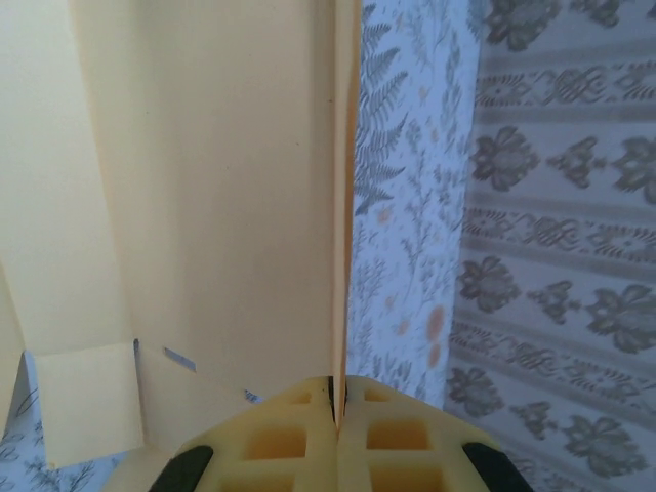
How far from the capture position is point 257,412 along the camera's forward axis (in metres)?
0.073

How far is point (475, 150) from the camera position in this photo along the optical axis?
1.465ft

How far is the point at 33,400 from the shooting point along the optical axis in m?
0.168

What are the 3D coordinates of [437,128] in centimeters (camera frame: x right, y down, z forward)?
(9.5, -10.5, 35.7)

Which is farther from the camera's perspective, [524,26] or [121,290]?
[524,26]

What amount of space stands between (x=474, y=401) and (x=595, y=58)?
393mm

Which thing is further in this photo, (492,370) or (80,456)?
(492,370)

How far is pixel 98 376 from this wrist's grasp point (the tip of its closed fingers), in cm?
14.7

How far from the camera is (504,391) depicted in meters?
0.467

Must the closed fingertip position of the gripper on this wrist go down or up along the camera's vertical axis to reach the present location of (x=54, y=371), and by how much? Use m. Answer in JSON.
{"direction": "down", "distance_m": 0.020}

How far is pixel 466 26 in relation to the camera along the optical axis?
0.363 m

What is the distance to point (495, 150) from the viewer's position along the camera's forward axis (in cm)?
43.2

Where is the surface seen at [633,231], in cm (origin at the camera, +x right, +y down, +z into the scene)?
(27.6, -1.3, 36.1)

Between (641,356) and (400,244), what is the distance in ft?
0.841

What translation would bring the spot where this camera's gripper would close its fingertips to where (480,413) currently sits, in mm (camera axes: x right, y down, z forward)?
(184, 173, 400)

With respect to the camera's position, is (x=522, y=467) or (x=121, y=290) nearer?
(x=121, y=290)

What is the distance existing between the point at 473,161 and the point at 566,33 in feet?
0.473

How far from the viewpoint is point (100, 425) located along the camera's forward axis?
0.616ft

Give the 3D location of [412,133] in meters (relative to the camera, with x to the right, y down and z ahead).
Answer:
(0.067, -0.092, 0.329)

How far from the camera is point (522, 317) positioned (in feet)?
1.447

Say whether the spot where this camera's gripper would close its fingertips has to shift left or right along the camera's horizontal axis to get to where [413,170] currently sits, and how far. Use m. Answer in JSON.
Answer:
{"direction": "right", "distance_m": 0.069}

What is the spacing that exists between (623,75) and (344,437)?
0.423m

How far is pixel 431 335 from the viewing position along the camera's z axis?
0.424m

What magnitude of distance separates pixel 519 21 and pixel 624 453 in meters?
0.444

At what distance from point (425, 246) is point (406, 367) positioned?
0.122 meters

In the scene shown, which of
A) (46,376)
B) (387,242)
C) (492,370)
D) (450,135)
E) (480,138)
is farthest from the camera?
(492,370)

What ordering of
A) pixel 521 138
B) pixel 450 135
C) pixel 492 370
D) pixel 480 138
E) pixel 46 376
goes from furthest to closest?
pixel 492 370 > pixel 480 138 > pixel 521 138 > pixel 450 135 > pixel 46 376
